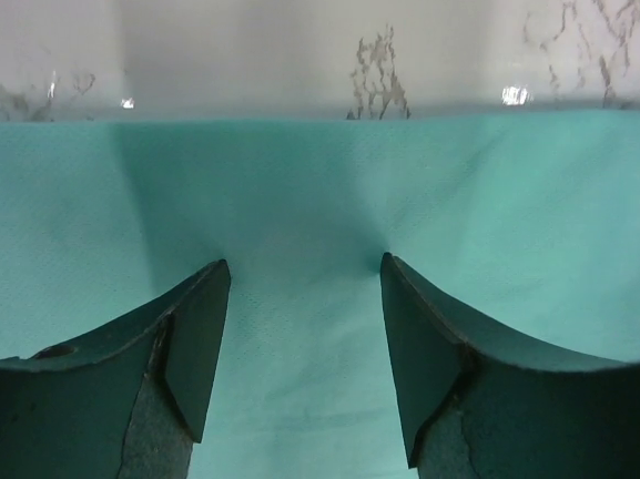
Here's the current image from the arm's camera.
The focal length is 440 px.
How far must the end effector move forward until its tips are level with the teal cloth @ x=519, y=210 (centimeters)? 2.6 cm
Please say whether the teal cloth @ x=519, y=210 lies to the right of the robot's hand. yep
